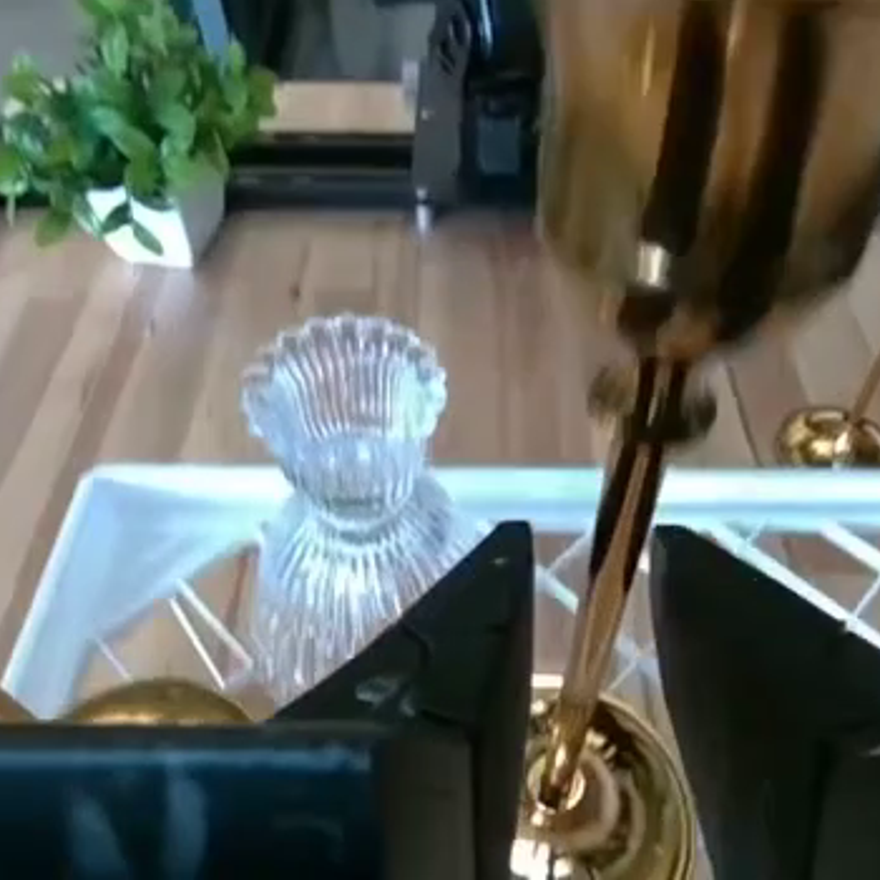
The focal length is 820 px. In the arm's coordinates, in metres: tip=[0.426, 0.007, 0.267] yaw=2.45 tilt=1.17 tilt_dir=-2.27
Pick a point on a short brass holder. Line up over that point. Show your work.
Short brass holder: at (830, 438)
Going straight down, the gripper lands at: (596, 576)
Gap right in the picture: about 0.170 m
Gap up in the picture: about 0.269 m
Picture right, in the arm's axes = (cos(yaw), sin(yaw)) = (cos(2.45), sin(2.45)) = (-0.770, 0.638)
Picture up, in the arm's axes = (-sin(yaw), cos(yaw)) = (-0.638, -0.770)
Move = gap right * picture right + gap up * picture up = 0.170 * (-0.770, 0.638) + 0.269 * (-0.638, -0.770) = (-0.303, -0.099) m
Goal = tip + move = (0.426, 0.007) + (-0.303, -0.099) = (0.123, -0.092) m
Length of the move = sqrt((-0.303)^2 + (-0.099)^2) = 0.319 m
Already lined up (within 0.02 m)? 0.319 >= 0.02, so no
